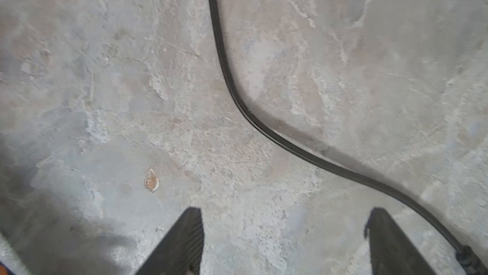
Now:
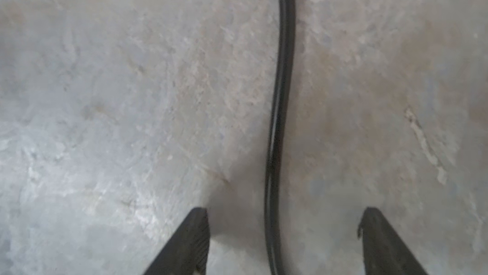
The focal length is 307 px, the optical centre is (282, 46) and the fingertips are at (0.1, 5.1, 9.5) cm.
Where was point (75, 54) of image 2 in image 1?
[105, 7]
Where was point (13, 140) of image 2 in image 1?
[81, 61]
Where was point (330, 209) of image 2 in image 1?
[257, 57]
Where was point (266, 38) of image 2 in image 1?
out of view
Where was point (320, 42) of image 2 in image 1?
out of view
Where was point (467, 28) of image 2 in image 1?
out of view
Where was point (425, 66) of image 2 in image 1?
out of view
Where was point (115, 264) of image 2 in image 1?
[147, 120]
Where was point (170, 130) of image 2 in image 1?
[162, 34]
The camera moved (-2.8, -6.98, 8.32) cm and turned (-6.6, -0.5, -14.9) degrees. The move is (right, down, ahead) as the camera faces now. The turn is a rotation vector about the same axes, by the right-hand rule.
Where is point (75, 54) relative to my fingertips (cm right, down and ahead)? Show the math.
Match in image 1: (105, 7)
Lens distortion: small
Without the rotation = (105, 7) rotated by (6.6, 0.5, 14.9) degrees = (124, -74)
Shift in y = -74 − 54 = -128 px
Pixels from centre = -74 − 46 = -120 px
Depth = (focal length × move down − pixels from centre × move ahead) / shift = (307 × (-6.98) − (-120) × 8.32) / (-128) = (-2142.86 − (-998.4)) / (-128) = -1144.46 / (-128) = 8.9 cm
Right of the camera = (x − centre x) × depth / focal length = (75 − 282) × 8.9 / 307 = -6.0 cm
Down from the camera = (y − centre y) × depth / focal length = (54 − 46) × 8.9 / 307 = 0.2 cm
From the fingertips = (right, down, depth) − fingertips = (-6.0, 0.2, 8.9) − (0.1, 5.1, 9.5) = (-6.1, -4.9, -0.6) cm
Between the fingers? no
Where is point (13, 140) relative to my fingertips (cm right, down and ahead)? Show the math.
Match in image 1: (81, 61)
Lens distortion: small
Without the rotation = (81, 61) rotated by (6.6, 0.5, 14.9) degrees = (90, -26)
Shift in y = -26 − 140 = -166 px
Pixels from centre = -26 − 46 = -72 px
Depth = (focal length × move down − pixels from centre × move ahead) / shift = (307 × (-6.98) − (-72) × 8.32) / (-166) = (-2142.86 − (-599.04)) / (-166) = -1543.82 / (-166) = 9.3 cm
Right of the camera ≈ -8.1 cm
Down from the camera ≈ 2.6 cm
From the fingertips = (right, down, depth) − fingertips = (-8.1, 2.6, 9.3) − (0.1, 5.1, 9.5) = (-8.2, -2.5, -0.2) cm
Between the fingers? no
